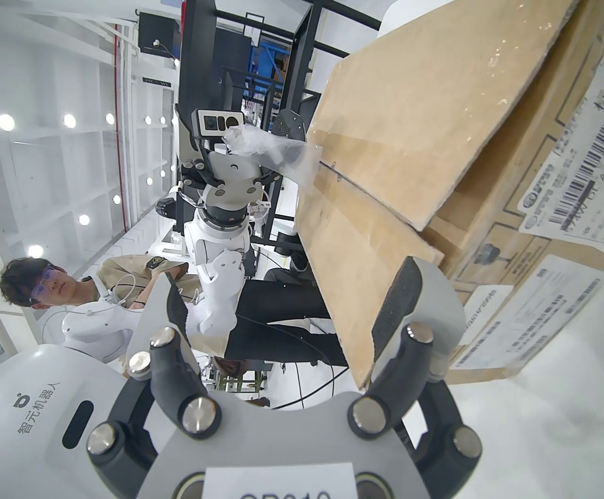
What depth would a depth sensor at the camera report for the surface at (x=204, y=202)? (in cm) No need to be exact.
Roughly 27 centimeters

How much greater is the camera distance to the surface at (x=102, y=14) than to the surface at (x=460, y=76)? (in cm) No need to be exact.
Roughly 204 centimeters

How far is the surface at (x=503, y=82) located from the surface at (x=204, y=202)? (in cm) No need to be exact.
Roughly 27 centimeters

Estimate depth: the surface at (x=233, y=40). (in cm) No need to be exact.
Roughly 207 centimeters

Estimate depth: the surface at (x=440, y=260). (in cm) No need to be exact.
Roughly 11 centimeters

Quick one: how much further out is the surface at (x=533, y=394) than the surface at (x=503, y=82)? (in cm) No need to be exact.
Roughly 10 centimeters

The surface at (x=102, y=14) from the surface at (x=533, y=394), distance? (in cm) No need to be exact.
Roughly 402 centimeters

